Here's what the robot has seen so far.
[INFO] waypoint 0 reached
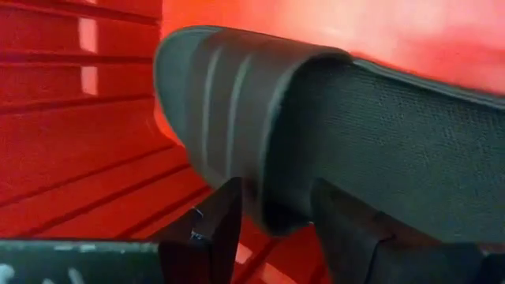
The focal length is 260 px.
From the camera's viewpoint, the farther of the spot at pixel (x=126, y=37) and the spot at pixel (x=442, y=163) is the spot at pixel (x=126, y=37).
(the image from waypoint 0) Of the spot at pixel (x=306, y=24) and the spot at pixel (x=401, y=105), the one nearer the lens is the spot at pixel (x=401, y=105).
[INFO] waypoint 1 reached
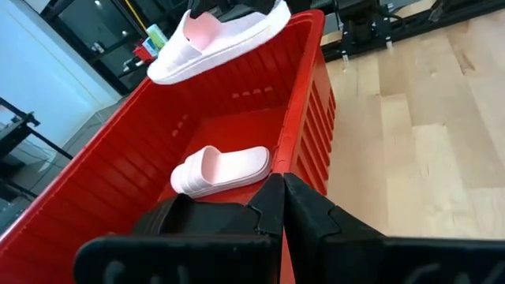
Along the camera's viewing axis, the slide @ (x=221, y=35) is 0.387 m out.
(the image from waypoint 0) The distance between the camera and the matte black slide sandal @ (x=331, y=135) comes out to 0.127 m.
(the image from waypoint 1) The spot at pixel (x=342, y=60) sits 0.727 m from the camera.
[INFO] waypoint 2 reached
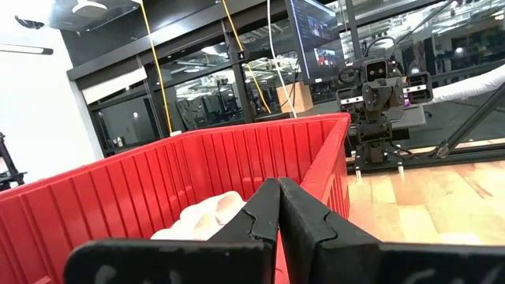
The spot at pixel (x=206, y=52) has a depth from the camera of 3.391 m.
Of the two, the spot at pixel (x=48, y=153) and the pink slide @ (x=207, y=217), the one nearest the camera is the pink slide @ (x=207, y=217).
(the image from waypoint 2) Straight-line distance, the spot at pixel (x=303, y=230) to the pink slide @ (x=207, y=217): 0.477 m.
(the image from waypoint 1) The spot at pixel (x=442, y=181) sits 0.368 m from the camera.
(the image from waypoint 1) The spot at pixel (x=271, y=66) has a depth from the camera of 0.603 m.
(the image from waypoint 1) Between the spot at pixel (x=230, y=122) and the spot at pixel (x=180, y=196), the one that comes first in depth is the spot at pixel (x=180, y=196).
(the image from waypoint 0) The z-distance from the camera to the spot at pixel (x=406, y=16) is 0.124 m.
